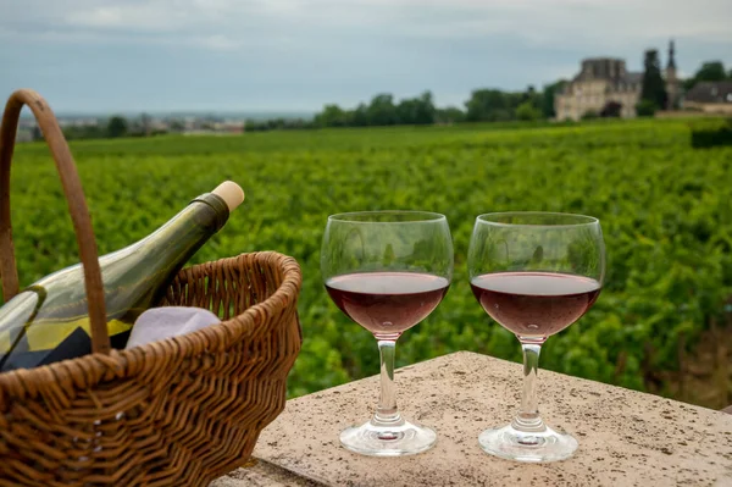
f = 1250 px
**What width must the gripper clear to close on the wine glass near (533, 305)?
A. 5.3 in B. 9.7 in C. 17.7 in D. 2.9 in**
D.

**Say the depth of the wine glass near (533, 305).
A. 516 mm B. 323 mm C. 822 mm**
C.

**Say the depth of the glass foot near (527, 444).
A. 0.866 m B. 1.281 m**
A.

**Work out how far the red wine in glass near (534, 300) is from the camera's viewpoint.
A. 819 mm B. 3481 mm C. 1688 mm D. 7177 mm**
A.

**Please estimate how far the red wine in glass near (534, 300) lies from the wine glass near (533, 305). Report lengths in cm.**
0.5 cm

